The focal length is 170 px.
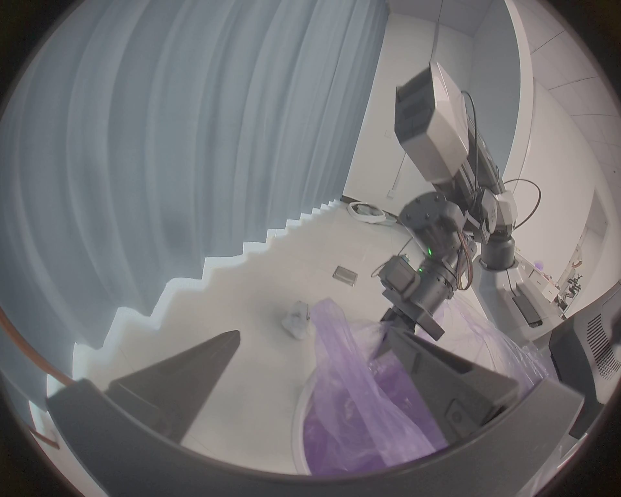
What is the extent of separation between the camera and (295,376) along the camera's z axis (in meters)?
0.397

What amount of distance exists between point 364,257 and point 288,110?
2.980 ft

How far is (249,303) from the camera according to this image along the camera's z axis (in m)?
0.569

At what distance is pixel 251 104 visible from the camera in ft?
1.387

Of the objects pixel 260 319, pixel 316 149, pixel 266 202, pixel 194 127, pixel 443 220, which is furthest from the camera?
pixel 316 149

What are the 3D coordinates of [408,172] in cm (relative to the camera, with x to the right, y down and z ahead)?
(115.7, -89.4, 168.6)

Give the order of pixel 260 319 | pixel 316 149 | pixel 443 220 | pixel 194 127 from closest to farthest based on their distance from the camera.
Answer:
1. pixel 443 220
2. pixel 194 127
3. pixel 260 319
4. pixel 316 149

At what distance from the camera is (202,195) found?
525 millimetres

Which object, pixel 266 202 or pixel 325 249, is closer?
pixel 266 202

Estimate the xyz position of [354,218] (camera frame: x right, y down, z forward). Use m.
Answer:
(0.460, -0.315, 1.686)

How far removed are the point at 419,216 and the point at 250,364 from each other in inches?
20.15

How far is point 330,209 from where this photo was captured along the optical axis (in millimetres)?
1730

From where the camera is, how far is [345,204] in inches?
82.77

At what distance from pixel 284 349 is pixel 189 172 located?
1.876 feet

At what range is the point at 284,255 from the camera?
86.7cm

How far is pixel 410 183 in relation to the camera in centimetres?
173.7

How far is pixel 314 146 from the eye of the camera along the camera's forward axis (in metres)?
0.921

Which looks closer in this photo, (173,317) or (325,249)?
(173,317)

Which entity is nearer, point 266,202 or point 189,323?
point 189,323

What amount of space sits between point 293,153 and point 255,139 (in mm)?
287

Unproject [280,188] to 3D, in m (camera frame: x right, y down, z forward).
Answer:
(-0.157, -0.325, 0.870)

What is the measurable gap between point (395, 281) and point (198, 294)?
0.629 m

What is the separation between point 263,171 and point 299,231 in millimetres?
525
